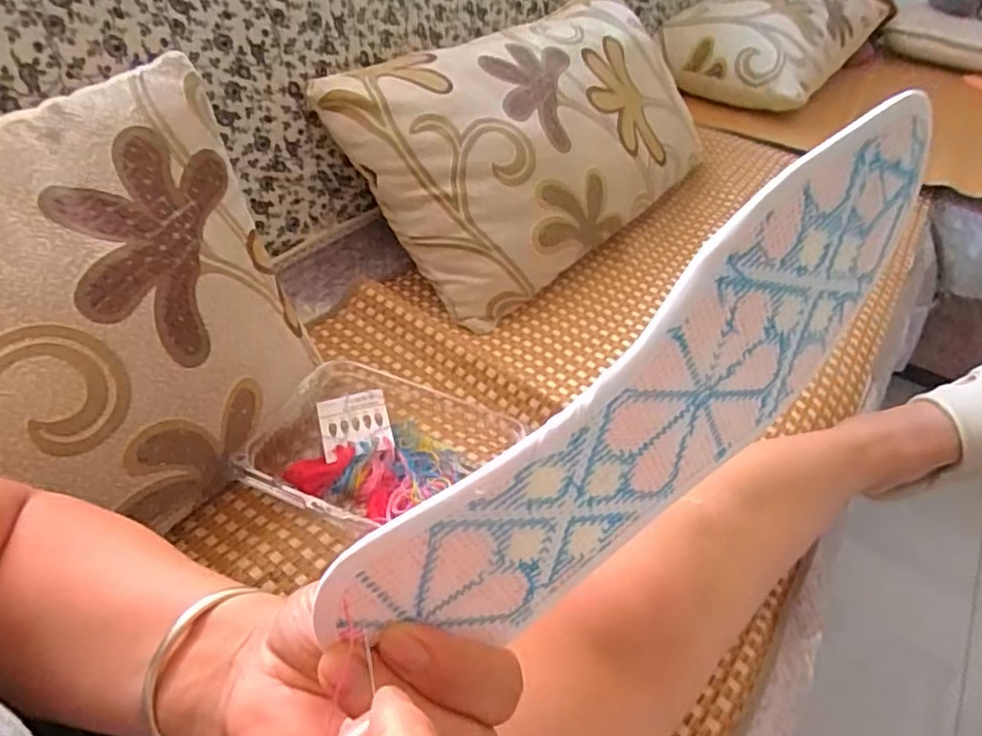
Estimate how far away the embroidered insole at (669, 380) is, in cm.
19.8
